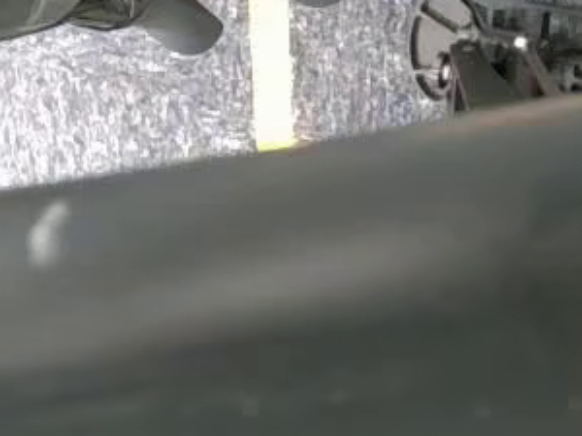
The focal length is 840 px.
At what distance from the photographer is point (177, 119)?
836mm

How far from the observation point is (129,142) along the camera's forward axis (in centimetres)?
89.5

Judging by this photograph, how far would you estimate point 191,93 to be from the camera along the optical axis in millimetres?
813

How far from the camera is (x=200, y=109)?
812 mm

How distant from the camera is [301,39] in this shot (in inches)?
27.80

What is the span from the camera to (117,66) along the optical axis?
2.818 ft
